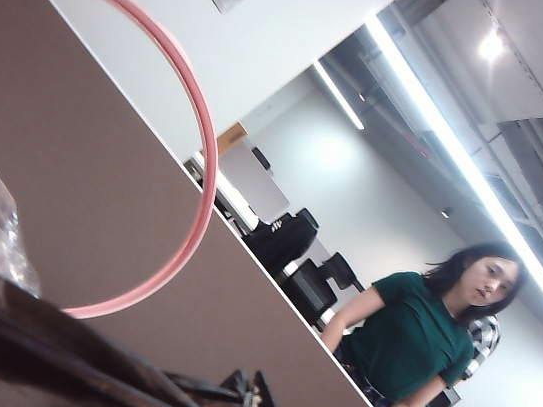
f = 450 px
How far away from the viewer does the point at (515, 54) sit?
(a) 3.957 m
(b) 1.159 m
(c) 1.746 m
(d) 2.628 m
d
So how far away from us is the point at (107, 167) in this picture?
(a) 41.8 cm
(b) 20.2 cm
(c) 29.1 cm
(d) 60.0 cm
d
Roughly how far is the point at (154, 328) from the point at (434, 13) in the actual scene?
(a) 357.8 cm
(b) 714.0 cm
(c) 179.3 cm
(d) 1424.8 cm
a
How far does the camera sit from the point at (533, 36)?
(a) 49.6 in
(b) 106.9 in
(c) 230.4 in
b
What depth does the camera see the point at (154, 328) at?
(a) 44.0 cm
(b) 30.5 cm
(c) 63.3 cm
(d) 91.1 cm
c
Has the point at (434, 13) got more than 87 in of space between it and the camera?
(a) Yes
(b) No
a
